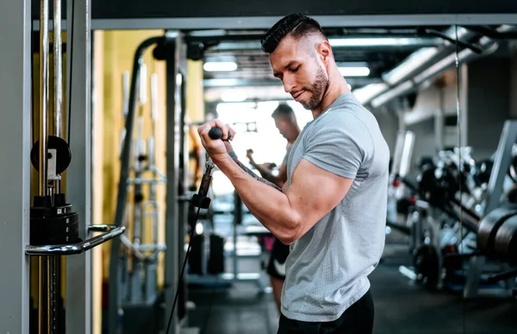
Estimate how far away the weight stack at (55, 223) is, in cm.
125.0
